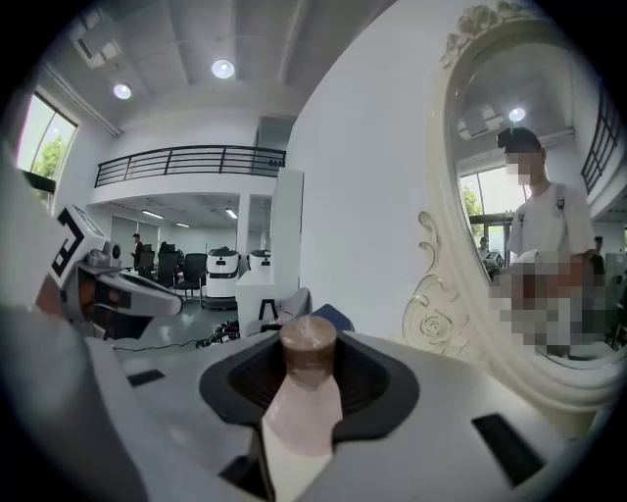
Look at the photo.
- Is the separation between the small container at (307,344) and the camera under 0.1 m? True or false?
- True.
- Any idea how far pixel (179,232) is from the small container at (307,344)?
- Approx. 6.93 m.
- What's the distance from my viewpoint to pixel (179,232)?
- Approx. 4.56 m.
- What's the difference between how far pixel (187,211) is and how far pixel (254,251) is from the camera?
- Approx. 1.05 m.
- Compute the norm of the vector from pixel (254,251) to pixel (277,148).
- Approx. 3.11 m.
